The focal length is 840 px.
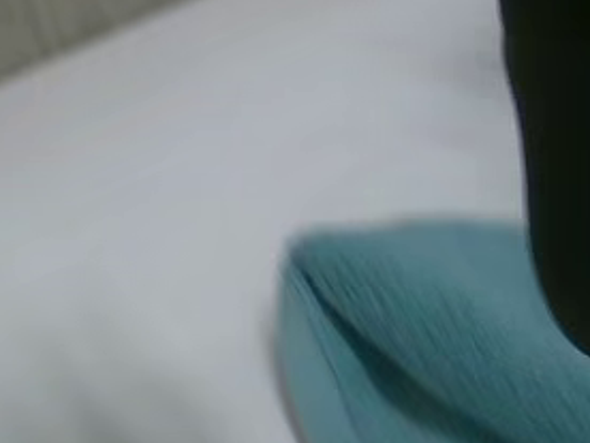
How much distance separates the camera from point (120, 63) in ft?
2.11

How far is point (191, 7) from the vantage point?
2.347 ft

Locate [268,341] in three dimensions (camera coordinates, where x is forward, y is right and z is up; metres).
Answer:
(0.376, -0.013, -0.053)

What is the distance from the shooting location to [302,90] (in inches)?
21.83

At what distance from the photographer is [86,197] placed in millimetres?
498

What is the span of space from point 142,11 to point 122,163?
24.1 centimetres

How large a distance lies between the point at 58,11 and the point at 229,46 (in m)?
0.16

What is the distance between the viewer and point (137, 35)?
68.8 cm

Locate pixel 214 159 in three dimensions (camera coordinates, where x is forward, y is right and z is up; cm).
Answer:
(50.6, -4.9, 3.8)

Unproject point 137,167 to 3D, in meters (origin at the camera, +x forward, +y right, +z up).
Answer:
(0.513, -0.098, 0.033)

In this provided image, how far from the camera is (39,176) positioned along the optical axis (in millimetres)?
525

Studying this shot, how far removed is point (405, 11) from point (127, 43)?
0.22 meters

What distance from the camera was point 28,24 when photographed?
2.174ft

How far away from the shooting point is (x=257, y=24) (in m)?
0.66

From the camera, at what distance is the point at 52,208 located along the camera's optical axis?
492 millimetres
